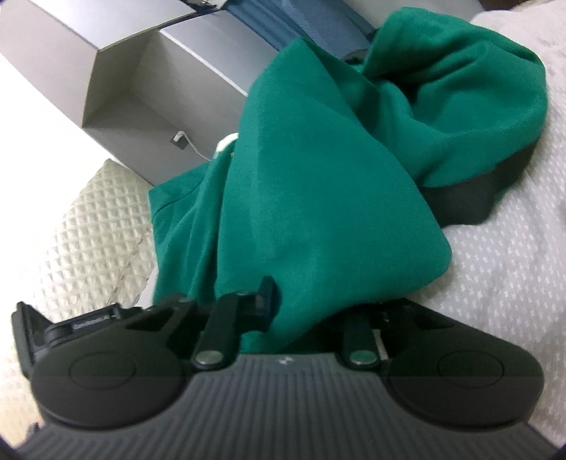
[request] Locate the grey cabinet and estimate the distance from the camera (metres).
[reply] (x=141, y=88), 1.087 m
